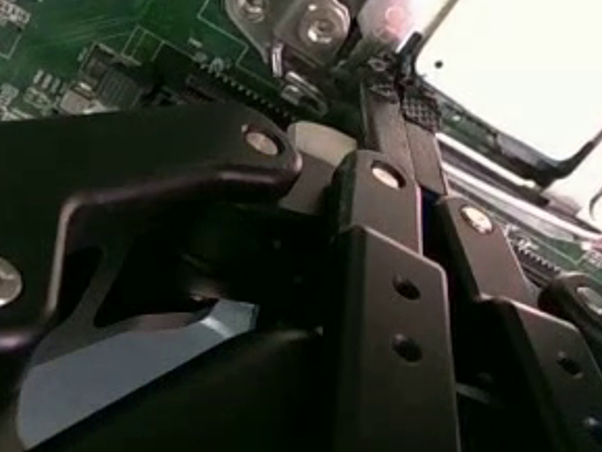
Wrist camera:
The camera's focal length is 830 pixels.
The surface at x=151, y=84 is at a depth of 15 cm.
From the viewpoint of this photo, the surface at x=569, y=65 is 14 cm away.
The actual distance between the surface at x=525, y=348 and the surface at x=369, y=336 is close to 2 cm.
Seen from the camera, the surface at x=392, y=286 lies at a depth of 9 cm.
